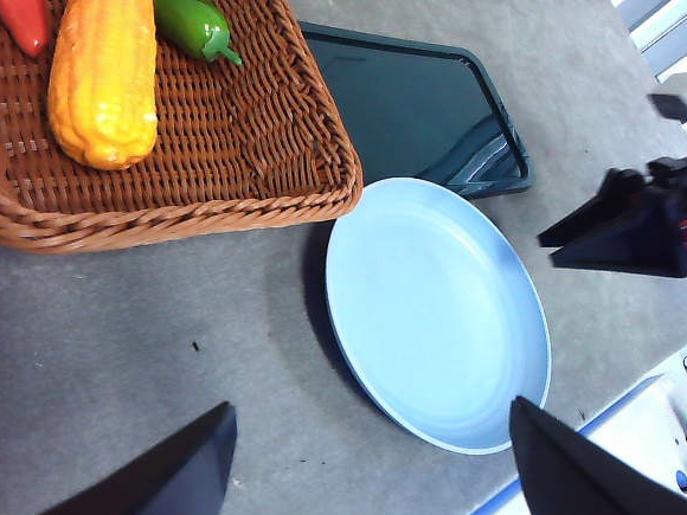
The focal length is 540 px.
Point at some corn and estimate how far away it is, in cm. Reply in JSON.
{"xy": [103, 73], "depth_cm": 25.2}
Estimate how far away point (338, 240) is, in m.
0.358
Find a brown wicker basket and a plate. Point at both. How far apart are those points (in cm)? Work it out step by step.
Brown wicker basket: pixel (236, 142), depth ~ 34.3 cm
Plate: pixel (437, 314), depth ~ 39.8 cm
Offset across the image ~ 17.6 cm
Depth offset = 39.8 - 34.3 = 5.5 cm
Straight-line distance = sqrt(offset across the image**2 + depth offset**2) = sqrt(17.6**2 + 5.5**2) = 18.4 cm
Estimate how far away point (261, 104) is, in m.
0.340
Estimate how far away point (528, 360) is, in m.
0.423
